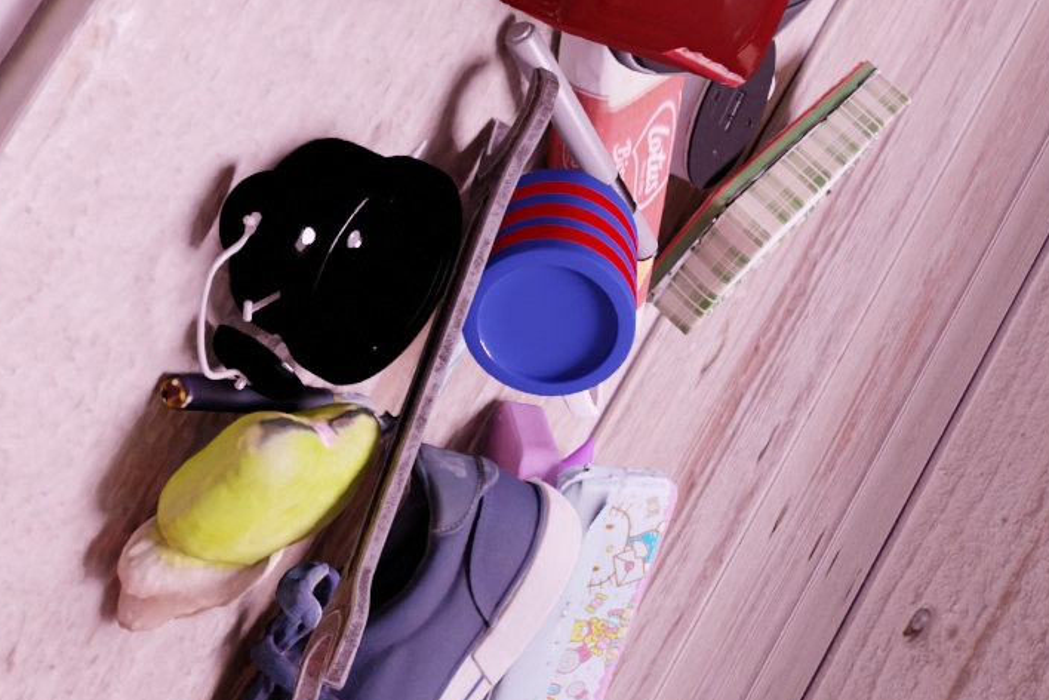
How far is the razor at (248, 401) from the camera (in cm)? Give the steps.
Opposite edges: (156, 390), (395, 415)
True size parallel to the image plane ≈ 9.6 cm
Size in the image = √((395 - 156)² + (415 - 390)²) = 240 px
Focal length ≈ 1360 px
Depth = focal length · true size / size in the image = 1360 · 9.6 / 240 = 54.4 cm
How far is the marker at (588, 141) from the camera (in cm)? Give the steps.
Opposite edges: (512, 22), (653, 259)
True size parallel to the image plane ≈ 12.6 cm
Size in the image = √((653 - 512)² + (259 - 22)²) = 276 px
Depth = focal length · true size / size in the image = 1360 · 12.6 / 276 = 62.1 cm
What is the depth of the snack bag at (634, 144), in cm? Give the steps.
Opposite edges: (683, 74), (655, 234)
True size parallel to the image plane ≈ 8.3 cm
Size in the image = √((683 - 655)² + (234 - 74)²) = 162 px
Depth = focal length · true size / size in the image = 1360 · 8.3 / 162 = 69.7 cm
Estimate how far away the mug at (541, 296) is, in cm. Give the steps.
Opposite edges: (550, 168), (550, 397)
True size parallel to the image plane ≈ 10.3 cm
Size in the image = 397 - 168 = 229 px
Depth = focal length · true size / size in the image = 1360 · 10.3 / 229 = 61.2 cm
